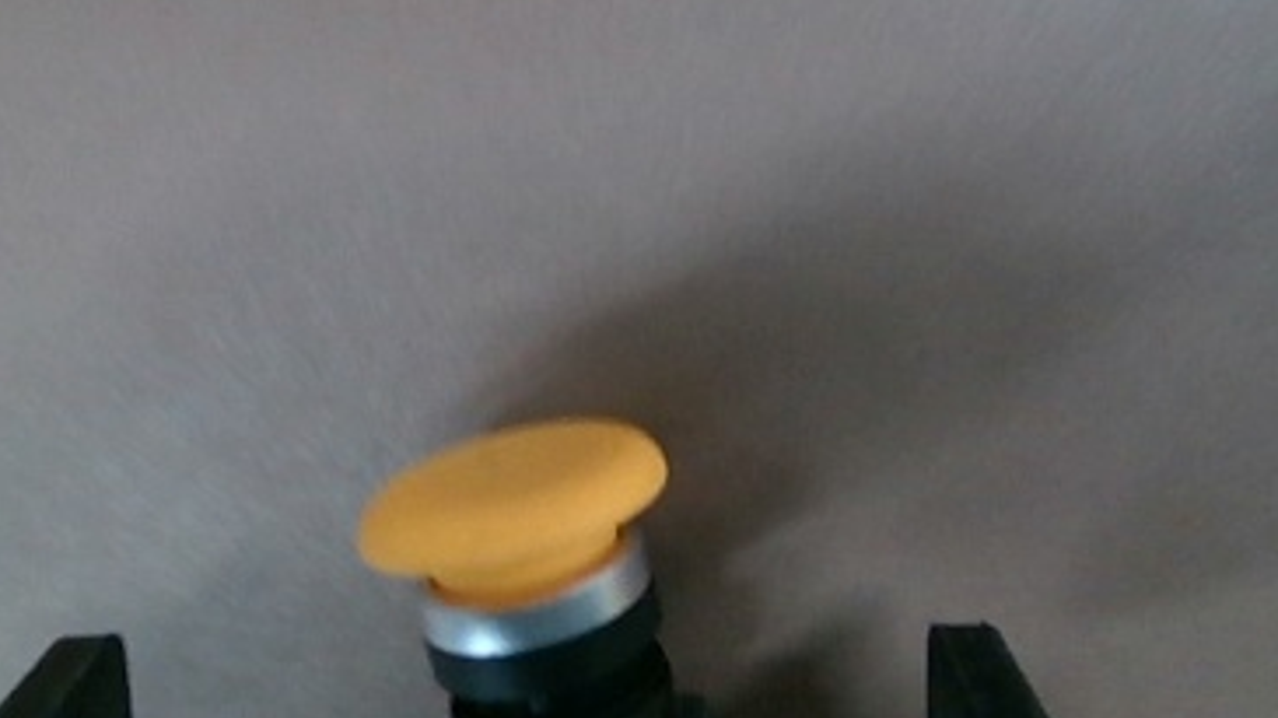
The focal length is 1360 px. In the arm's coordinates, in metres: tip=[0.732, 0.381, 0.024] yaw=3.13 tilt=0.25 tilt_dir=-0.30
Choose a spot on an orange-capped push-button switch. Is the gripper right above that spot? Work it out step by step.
Orange-capped push-button switch: pixel (544, 705)
Going straight down, the gripper lands at: (531, 656)
Offset right in the picture ≈ 0.002 m
Offset up in the picture ≈ -0.005 m
Picture right, in the arm's axes = (cos(yaw), sin(yaw)) = (cos(3.13), sin(3.13)) = (-1.000, 0.012)
Picture up, in the arm's axes = (-sin(yaw), cos(yaw)) = (-0.012, -1.000)
Move = offset right × picture right + offset up × picture up = 0.002 × (-1.000, 0.012) + (-0.005) × (-0.012, -1.000) = (-0.002, 0.005) m
Target = tip + move = (0.732, 0.381) + (-0.002, 0.005) = (0.730, 0.386) m
Length of the move = √((-0.002)² + 0.005²) = 0.005 m
Lined up (within 0.02 m)? 0.005 < 0.02, so yes
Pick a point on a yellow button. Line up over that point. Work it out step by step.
Yellow button: pixel (512, 506)
Going straight down, the gripper lands at: (531, 656)
Offset right in the picture ≈ -0.002 m
Offset up in the picture ≈ 0.019 m
Picture right, in the arm's axes = (cos(yaw), sin(yaw)) = (cos(3.13), sin(3.13)) = (-1.000, 0.012)
Picture up, in the arm's axes = (-sin(yaw), cos(yaw)) = (-0.012, -1.000)
Move = offset right × picture right + offset up × picture up = -0.002 × (-1.000, 0.012) + 0.019 × (-0.012, -1.000) = (0.002, -0.019) m
Target = tip + move = (0.732, 0.381) + (0.002, -0.019) = (0.734, 0.362) m
Length of the move = √(0.002² + (-0.019)²) = 0.019 m
Lined up to begin with (within 0.02 m)? 0.019 < 0.02, so yes
